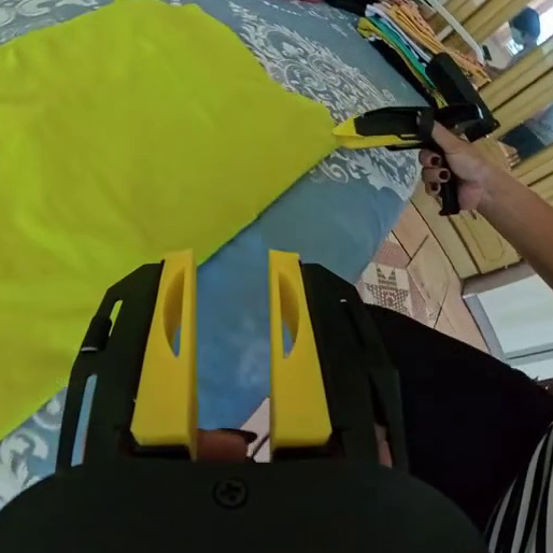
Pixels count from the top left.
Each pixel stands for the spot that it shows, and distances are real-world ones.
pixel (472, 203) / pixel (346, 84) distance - 36.9 cm
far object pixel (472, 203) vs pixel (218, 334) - Pixel (472, 203)
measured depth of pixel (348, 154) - 42.8 cm
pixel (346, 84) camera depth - 52.6 cm
